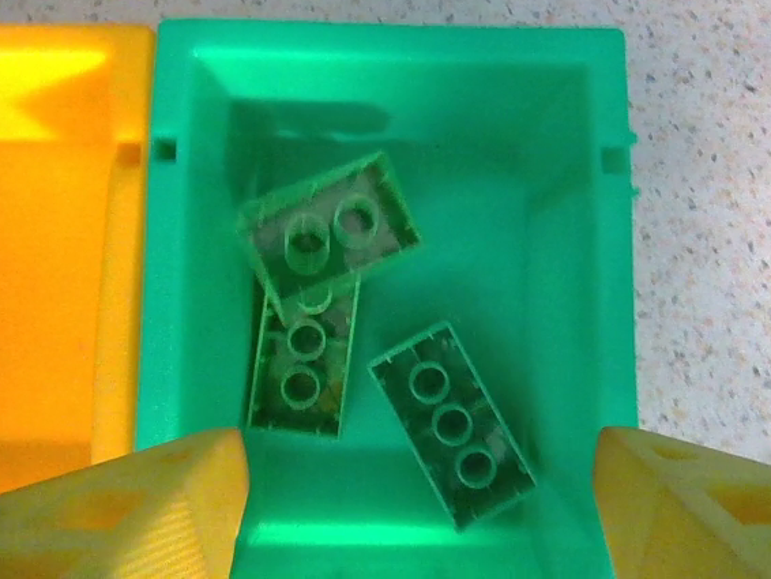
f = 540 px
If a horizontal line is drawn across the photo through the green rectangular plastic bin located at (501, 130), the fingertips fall below it.
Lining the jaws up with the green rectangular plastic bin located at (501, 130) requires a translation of 29 mm right and 31 mm up.
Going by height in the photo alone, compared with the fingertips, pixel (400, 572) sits lower.
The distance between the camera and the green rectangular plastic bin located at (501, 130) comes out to 182 mm.
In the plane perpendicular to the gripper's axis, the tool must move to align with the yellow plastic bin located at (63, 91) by 106 mm left and 47 mm up.
